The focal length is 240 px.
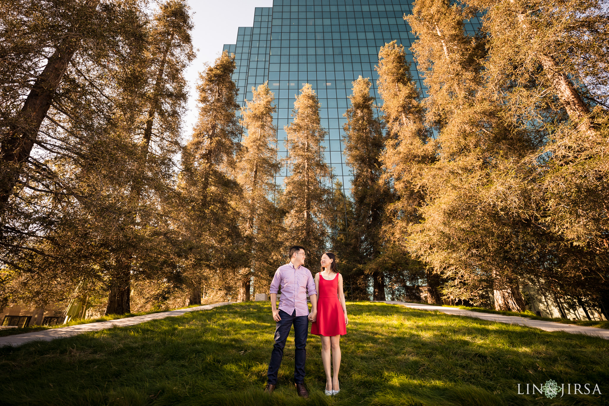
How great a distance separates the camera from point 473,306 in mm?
13789

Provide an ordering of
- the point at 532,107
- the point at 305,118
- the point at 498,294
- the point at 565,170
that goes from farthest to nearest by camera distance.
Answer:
the point at 305,118, the point at 498,294, the point at 532,107, the point at 565,170

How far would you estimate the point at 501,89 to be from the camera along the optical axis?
771 cm

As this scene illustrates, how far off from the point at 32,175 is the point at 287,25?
40.6 metres

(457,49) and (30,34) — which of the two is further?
(457,49)

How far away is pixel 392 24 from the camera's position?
34.8 m

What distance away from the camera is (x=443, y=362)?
10.7ft

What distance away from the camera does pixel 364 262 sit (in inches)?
650

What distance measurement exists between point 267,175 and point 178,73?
7.91m

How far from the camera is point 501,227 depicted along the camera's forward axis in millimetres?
6859

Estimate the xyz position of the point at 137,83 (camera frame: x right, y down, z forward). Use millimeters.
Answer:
(-4422, -3166, 6367)

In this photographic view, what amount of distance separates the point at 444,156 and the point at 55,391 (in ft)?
36.4

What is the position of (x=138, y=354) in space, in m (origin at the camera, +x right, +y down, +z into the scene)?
(-2.44, 2.23, 3.53)

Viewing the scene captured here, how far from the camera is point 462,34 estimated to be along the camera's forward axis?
11031 millimetres

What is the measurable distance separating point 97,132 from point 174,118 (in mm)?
5134

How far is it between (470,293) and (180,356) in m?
8.41

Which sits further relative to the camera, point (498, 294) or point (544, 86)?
point (498, 294)

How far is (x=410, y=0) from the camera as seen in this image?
4003cm

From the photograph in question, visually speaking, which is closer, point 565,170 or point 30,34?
point 30,34

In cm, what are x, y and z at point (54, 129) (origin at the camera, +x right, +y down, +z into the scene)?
(-543, -160, 522)

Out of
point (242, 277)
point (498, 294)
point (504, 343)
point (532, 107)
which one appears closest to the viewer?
point (504, 343)

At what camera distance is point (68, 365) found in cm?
308

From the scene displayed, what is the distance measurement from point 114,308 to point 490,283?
12487mm
